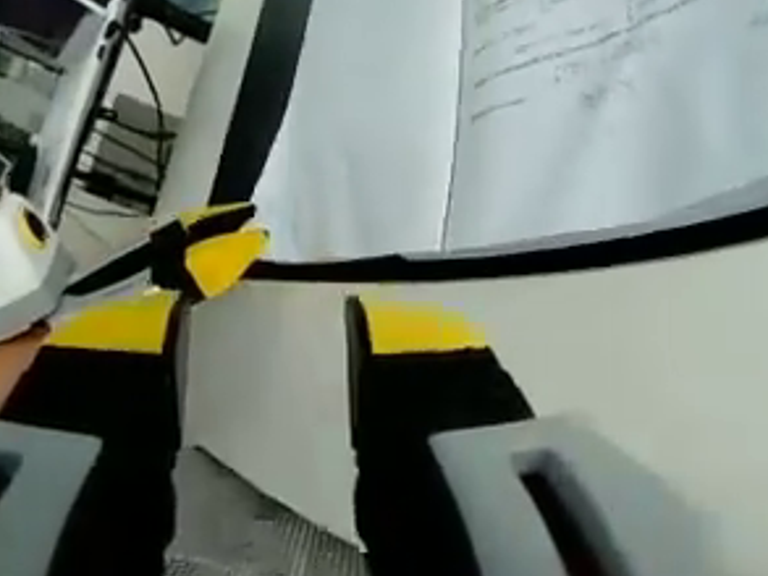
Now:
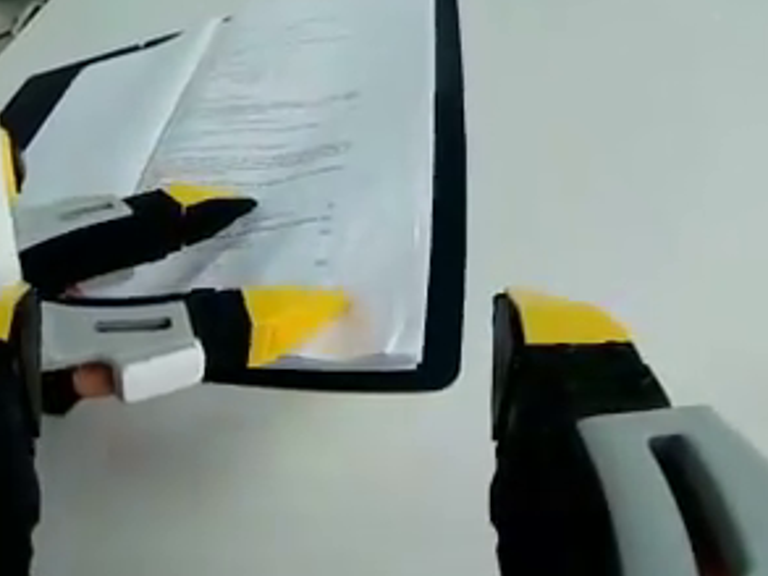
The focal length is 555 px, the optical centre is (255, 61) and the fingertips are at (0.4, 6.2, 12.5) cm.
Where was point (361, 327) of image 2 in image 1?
out of view
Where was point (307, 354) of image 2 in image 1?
out of view
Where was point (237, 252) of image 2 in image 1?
[642, 55]
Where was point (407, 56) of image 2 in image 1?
out of view
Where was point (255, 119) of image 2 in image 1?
out of view
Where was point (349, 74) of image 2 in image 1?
out of view
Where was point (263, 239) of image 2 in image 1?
[670, 25]
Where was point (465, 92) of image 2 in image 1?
out of view
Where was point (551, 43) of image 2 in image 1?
out of view
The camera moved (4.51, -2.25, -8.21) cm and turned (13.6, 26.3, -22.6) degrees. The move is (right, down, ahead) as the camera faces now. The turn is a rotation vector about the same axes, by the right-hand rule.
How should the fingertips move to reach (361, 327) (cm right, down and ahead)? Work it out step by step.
Match in image 1: out of view, so can't triangulate
Depth by eye ≈ 19.6 cm
Right of the camera ≈ 4.1 cm
Down from the camera ≈ 10.4 cm
Offset = (right, down, depth) - fingertips = (4.1, 10.4, 19.6) - (0.4, 6.2, 12.5) = (3.7, 4.2, 7.1) cm
Between the fingers? no
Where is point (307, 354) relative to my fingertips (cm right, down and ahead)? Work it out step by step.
Match in image 1: out of view, so can't triangulate
Depth by eye ≈ 19.8 cm
Right of the camera ≈ 2.1 cm
Down from the camera ≈ 11.7 cm
Offset = (right, down, depth) - fingertips = (2.1, 11.7, 19.8) - (0.4, 6.2, 12.5) = (1.7, 5.5, 7.3) cm
Between the fingers? no
